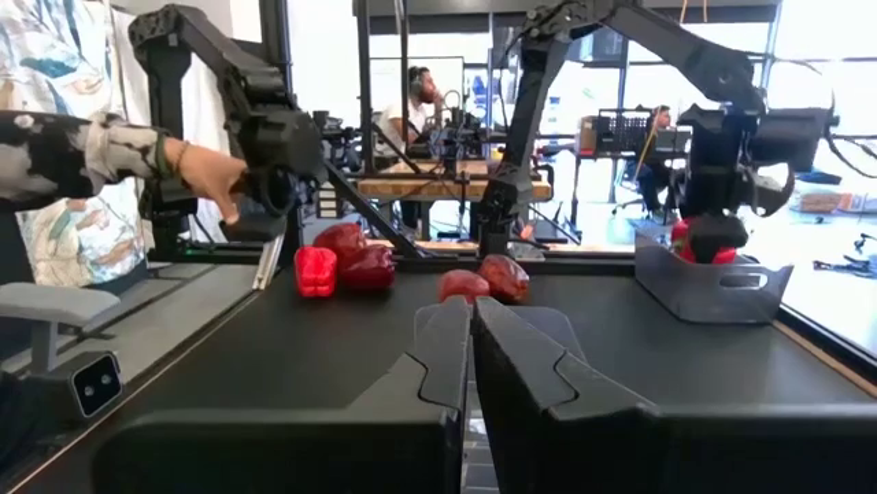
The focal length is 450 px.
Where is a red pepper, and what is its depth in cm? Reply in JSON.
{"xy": [315, 258], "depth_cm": 66.6}
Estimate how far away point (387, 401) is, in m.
0.060
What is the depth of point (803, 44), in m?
3.754
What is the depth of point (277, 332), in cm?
56.4
